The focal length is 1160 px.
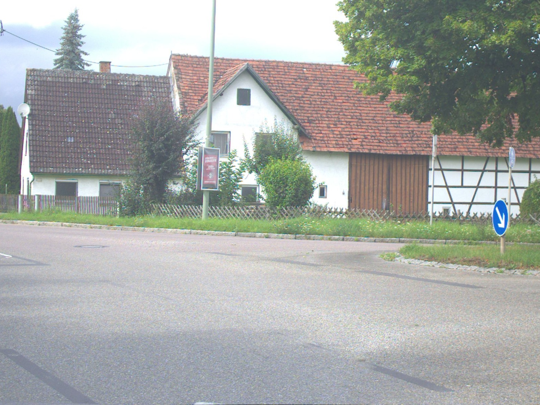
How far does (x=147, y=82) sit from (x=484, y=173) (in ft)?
59.3

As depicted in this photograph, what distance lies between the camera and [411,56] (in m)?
19.3

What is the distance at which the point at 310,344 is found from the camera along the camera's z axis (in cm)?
1037

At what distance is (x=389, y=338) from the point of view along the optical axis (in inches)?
427

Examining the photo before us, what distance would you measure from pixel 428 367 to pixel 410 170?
50.4 meters

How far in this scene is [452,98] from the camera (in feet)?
71.3

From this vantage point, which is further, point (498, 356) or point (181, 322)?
point (181, 322)

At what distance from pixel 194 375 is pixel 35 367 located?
4.42 ft

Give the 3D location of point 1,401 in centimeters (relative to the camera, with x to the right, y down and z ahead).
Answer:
(-182, 134, 784)

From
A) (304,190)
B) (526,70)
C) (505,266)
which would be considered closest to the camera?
(505,266)

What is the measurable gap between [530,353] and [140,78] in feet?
166

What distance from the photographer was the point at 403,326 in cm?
1179

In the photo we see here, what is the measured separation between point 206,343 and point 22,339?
170 centimetres

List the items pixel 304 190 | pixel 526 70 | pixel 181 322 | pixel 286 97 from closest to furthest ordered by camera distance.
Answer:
pixel 181 322
pixel 526 70
pixel 304 190
pixel 286 97

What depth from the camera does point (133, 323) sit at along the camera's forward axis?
11.8m

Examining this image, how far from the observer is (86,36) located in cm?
7616

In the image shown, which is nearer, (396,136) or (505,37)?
(505,37)

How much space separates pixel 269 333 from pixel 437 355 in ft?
6.02

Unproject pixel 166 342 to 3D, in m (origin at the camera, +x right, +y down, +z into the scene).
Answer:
(-0.93, 1.26, 10.44)

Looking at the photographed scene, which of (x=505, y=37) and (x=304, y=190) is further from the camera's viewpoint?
(x=304, y=190)

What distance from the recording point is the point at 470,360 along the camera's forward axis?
31.6ft

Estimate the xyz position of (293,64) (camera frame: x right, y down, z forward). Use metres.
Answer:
(1.24, -7.25, 61.36)

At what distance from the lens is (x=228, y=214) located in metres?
39.4
